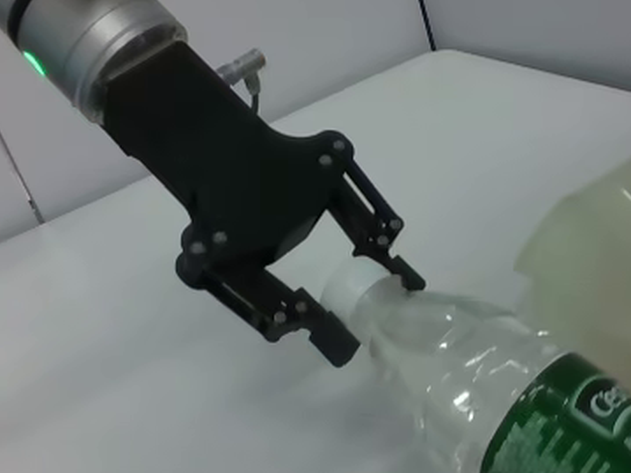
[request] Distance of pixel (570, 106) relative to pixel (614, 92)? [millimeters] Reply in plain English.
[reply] In the real scene, pixel (614, 92) and pixel (570, 106) are separated by 33 mm, point to point.
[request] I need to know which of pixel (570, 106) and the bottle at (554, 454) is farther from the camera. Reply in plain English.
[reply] Comparing the bottle at (554, 454) and pixel (570, 106), the more distant object is pixel (570, 106).
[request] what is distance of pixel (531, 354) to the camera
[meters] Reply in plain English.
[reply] The distance from the camera to pixel (531, 354) is 0.376 m.
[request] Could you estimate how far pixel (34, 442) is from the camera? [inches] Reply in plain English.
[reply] Pixel (34, 442) is at a depth of 23.5 in.
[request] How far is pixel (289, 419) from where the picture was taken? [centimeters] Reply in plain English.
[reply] In camera coordinates, pixel (289, 419) has a depth of 54.0 cm.
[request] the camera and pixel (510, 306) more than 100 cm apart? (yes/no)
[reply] no
